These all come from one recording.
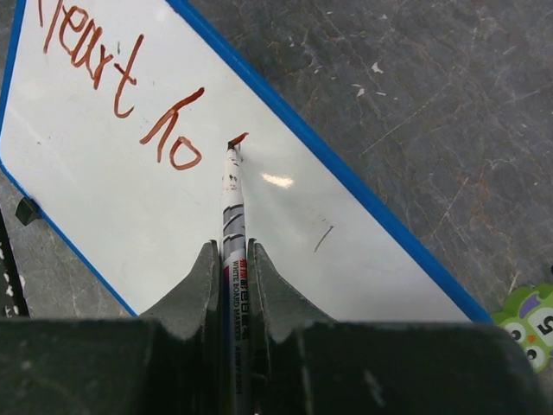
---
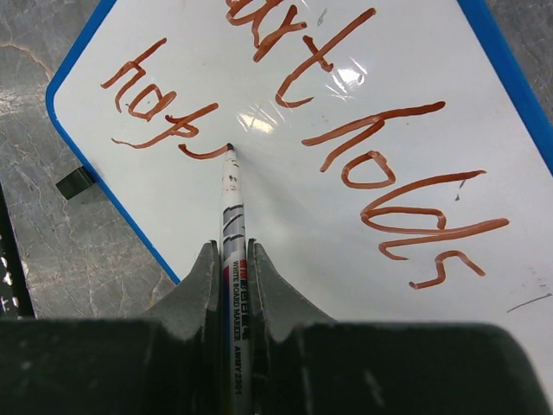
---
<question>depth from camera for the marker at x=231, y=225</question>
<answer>5.6 inches</answer>
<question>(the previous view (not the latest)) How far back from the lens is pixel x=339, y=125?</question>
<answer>12.9 inches</answer>
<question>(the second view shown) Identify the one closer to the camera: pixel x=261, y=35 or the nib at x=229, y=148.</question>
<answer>pixel x=261, y=35</answer>
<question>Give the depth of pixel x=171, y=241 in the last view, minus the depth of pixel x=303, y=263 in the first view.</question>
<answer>1.5 inches</answer>
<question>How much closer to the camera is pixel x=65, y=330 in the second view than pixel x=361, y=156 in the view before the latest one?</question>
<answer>11.6 inches</answer>
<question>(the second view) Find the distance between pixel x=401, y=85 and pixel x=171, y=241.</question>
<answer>6.2 inches</answer>
